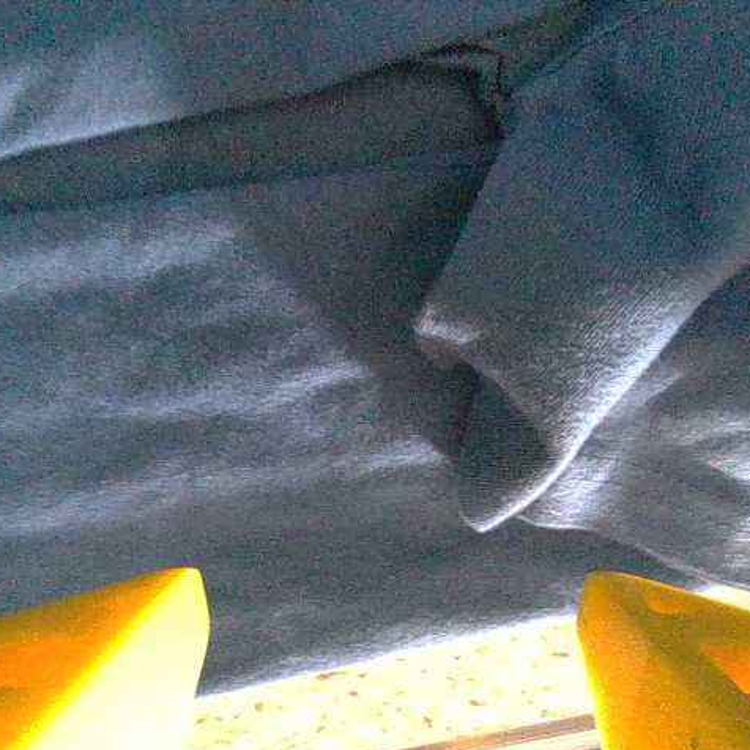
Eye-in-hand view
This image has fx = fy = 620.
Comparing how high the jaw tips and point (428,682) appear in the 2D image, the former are higher.
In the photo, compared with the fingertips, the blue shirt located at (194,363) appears higher.
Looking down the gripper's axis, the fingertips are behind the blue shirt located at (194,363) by 0.042 m.
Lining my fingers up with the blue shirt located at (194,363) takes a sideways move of 0.040 m to the left.
